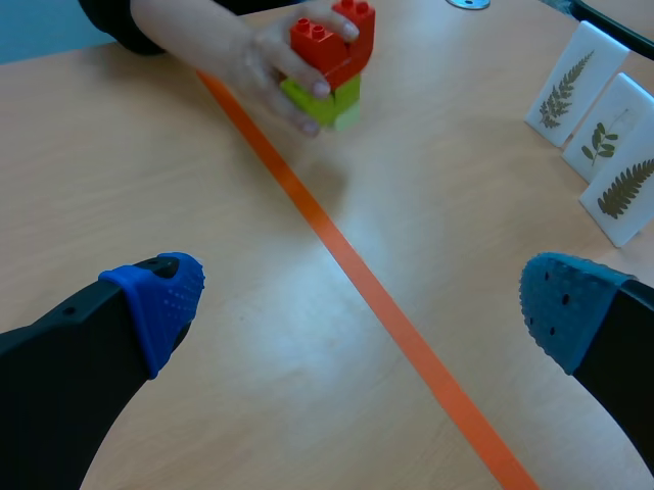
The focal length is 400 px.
how far the spot at pixel <435, 282> from the spot at pixel <388, 59>
(a) 326 mm
(b) 232 mm
(a) 326 mm
Taking the spot at pixel <91, 308> as the closer one, how much farther is the spot at pixel <71, 244>?
(a) 254 mm
(b) 558 mm
(a) 254 mm
Pick the nearer of the spot at pixel <388, 59> and the spot at pixel <488, 402>.
(a) the spot at pixel <388, 59>
(b) the spot at pixel <488, 402>
(b) the spot at pixel <488, 402>
Range to the spot at pixel <435, 282>?
(a) 609 mm
(b) 329 mm
(b) 329 mm
